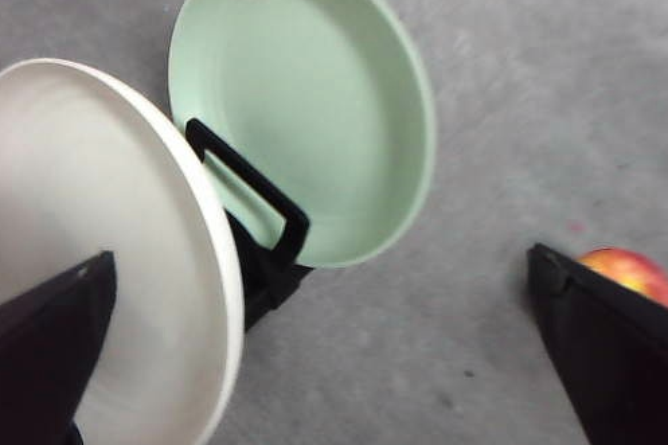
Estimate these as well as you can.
Input: If someone said the camera shows the red apple on the gripper's left, would you disagree or agree?
Output: disagree
Input: Would shifting the gripper to the right, as the camera sees it, shrink its sideways misalignment with the red apple?
Output: yes
